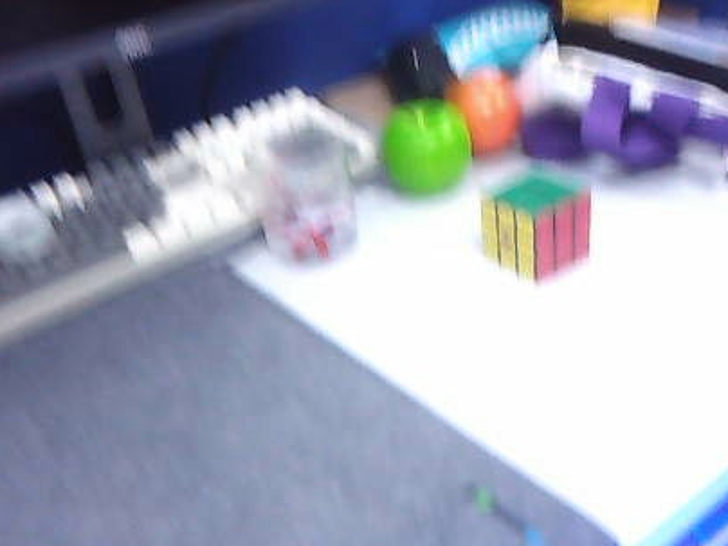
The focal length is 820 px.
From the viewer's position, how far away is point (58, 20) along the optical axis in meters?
0.58

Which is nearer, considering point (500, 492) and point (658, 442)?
point (500, 492)

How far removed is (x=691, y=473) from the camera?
16.25 inches

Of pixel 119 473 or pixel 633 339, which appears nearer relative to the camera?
pixel 119 473

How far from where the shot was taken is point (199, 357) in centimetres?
52.7

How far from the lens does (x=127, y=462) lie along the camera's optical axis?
0.45 m

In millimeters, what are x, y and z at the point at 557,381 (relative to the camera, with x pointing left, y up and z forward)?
(-118, -66, 489)

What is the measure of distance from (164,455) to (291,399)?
0.08 m

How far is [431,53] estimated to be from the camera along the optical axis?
0.80 m

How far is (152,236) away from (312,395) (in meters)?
0.24

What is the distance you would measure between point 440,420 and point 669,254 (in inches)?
9.84

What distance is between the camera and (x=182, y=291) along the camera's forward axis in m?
0.60

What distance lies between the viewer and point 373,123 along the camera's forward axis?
817 mm

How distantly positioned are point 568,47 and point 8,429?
0.60 meters

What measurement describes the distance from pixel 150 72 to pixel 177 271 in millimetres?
232

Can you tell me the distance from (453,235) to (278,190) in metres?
0.14

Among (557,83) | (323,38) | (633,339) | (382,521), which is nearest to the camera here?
(382,521)

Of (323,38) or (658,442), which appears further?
(323,38)

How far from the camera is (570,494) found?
0.41 metres

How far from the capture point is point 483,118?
2.391 feet

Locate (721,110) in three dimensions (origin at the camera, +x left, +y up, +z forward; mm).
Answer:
(-282, 128, 637)

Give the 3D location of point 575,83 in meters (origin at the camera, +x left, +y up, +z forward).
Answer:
(-0.182, 0.163, 0.701)

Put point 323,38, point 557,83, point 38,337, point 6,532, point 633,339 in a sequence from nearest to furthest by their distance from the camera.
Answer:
point 6,532
point 633,339
point 38,337
point 557,83
point 323,38
